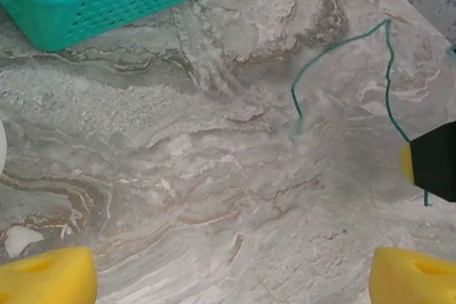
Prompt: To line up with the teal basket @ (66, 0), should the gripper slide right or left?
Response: Left.

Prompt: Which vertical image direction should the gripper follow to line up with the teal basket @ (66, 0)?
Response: Up.

